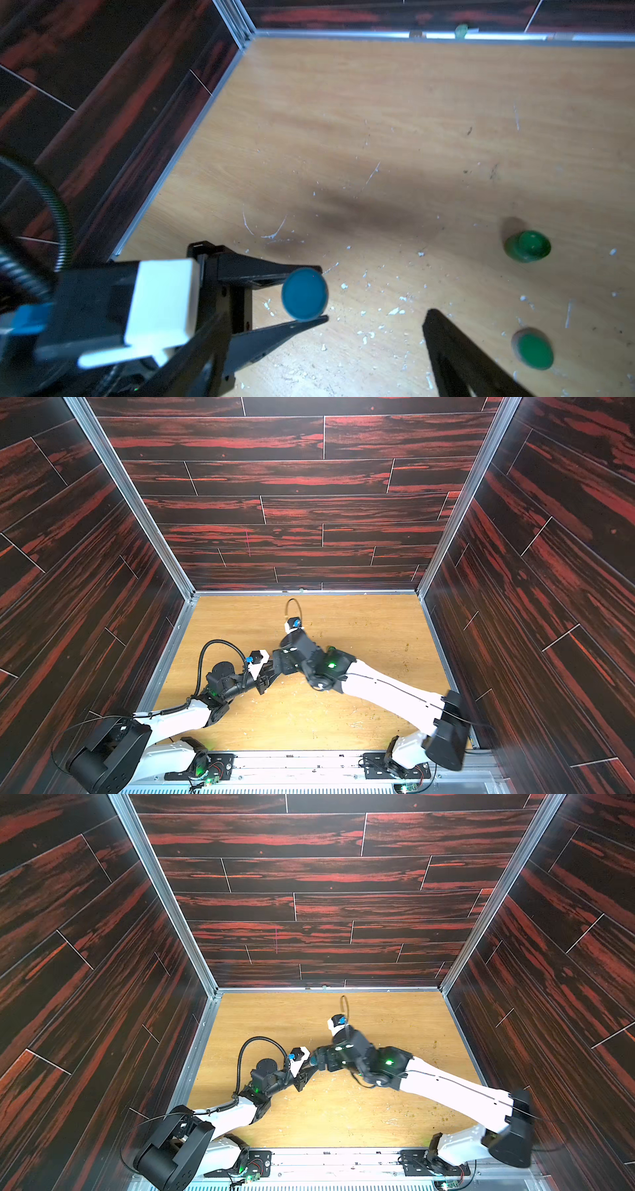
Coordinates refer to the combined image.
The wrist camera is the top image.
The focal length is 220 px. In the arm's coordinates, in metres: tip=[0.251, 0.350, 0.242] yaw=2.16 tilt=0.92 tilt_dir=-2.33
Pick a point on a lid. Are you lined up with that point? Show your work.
Lid: pixel (304, 293)
Going straight down, the gripper lands at: (370, 311)
Gap right in the image: about -0.027 m
Gap up in the image: about 0.013 m
Image right, in the arm's axes = (cos(yaw), sin(yaw)) = (cos(2.16), sin(2.16)) = (-0.556, 0.831)
Image up, in the arm's axes = (-sin(yaw), cos(yaw)) = (-0.831, -0.556)
Move = gap right * image right + gap up * image up = -0.027 * (-0.556, 0.831) + 0.013 * (-0.831, -0.556) = (0.004, -0.030) m
New position = tip + move = (0.251, 0.350) + (0.004, -0.030) = (0.255, 0.320) m
Distance to move = sqrt(0.004^2 + (-0.030)^2) = 0.030 m
Lined up (within 0.02 m)? 0.030 >= 0.02, so no
